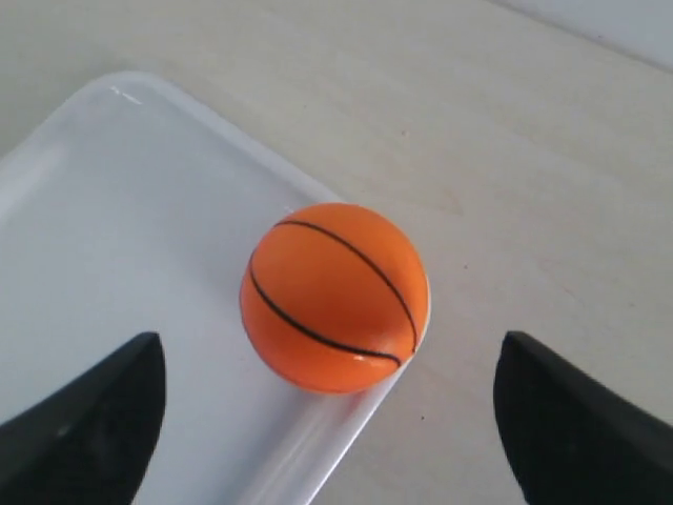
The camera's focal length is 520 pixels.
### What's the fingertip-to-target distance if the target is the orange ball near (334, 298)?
2.6 cm.

